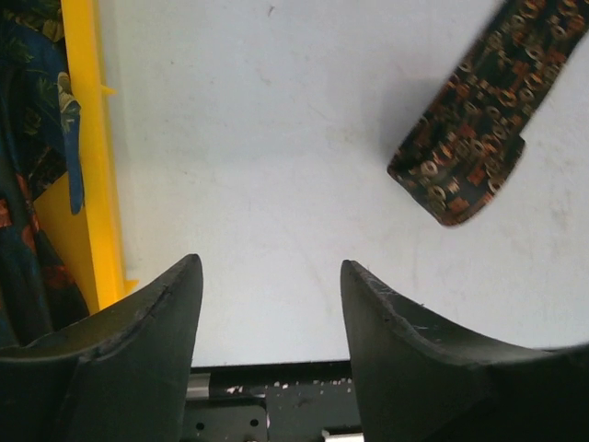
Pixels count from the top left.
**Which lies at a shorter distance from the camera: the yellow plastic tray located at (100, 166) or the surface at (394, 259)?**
the yellow plastic tray located at (100, 166)

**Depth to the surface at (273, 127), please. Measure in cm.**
26.8 cm

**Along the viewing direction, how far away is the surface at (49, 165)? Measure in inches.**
9.8 in

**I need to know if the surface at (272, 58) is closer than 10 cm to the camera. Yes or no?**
no

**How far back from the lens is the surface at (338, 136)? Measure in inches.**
10.8 in

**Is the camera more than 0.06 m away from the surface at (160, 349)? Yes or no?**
yes

